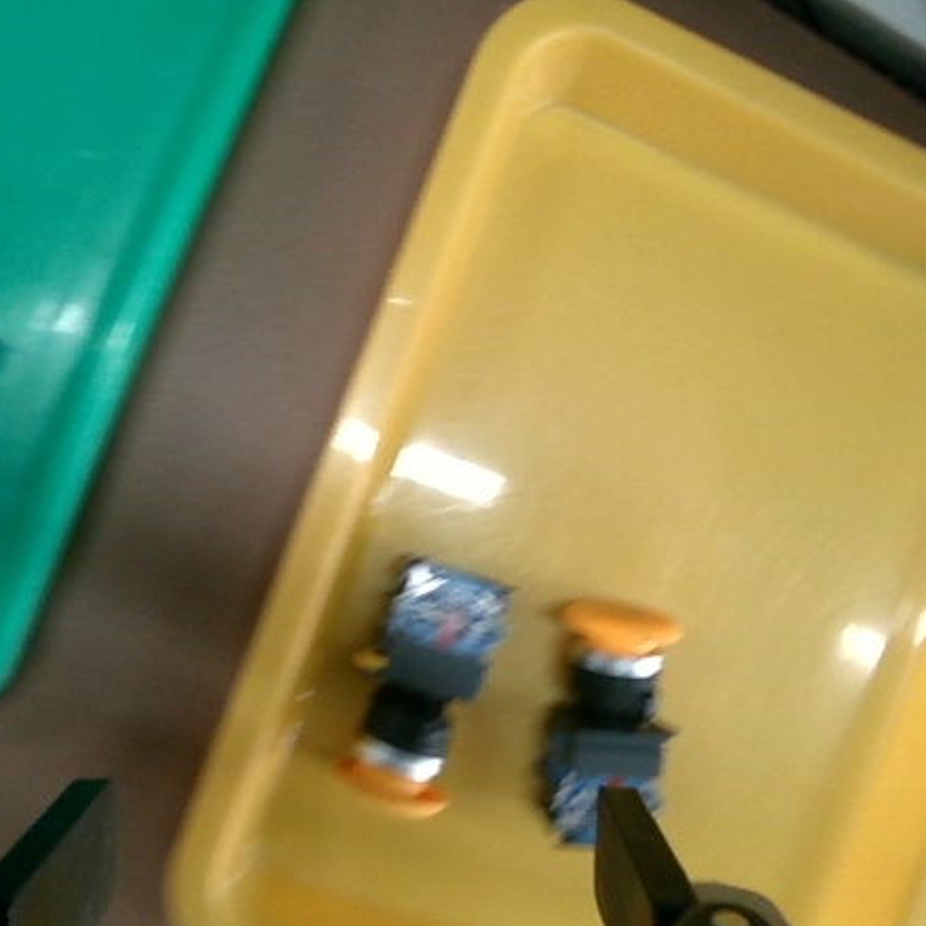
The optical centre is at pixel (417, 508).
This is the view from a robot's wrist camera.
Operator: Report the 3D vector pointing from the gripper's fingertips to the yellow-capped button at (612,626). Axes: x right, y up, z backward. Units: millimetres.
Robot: (76, 20, -111)
